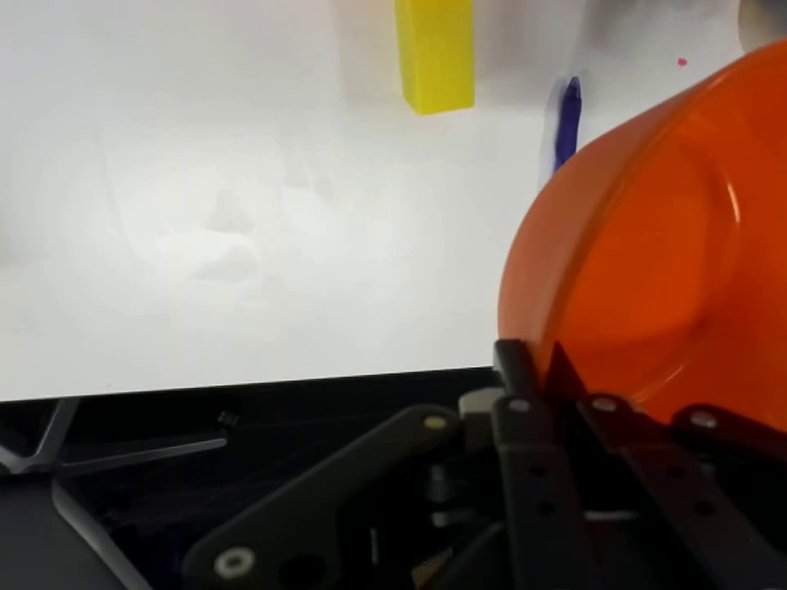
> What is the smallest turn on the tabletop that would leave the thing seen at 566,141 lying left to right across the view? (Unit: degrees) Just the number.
89
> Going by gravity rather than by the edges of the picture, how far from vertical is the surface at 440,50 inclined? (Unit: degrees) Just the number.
86
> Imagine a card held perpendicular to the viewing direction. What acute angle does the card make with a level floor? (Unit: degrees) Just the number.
38
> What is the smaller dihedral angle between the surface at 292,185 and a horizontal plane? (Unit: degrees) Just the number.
0
